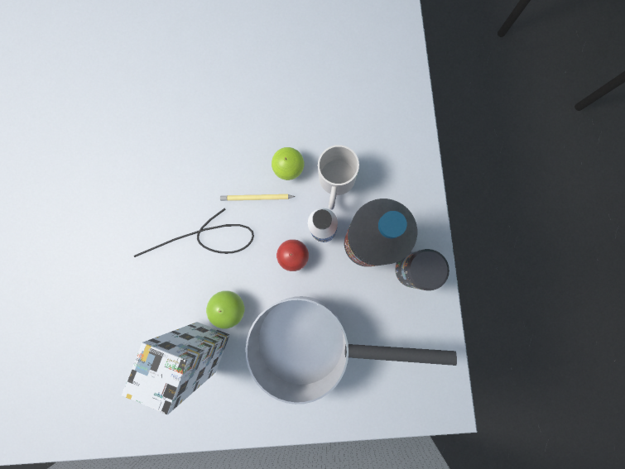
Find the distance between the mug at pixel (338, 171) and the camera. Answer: 75.8 cm
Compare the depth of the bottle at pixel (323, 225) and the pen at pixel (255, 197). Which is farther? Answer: The pen
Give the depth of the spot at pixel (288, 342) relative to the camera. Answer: 73.2 cm
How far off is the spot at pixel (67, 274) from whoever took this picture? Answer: 76.7 cm
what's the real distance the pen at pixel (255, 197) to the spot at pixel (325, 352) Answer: 32.4 cm
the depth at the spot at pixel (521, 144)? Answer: 137.9 cm
